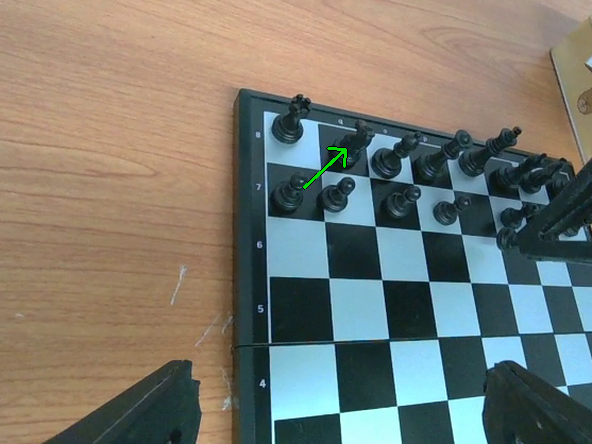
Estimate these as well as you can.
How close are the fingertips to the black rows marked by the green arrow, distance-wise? 0.165 meters
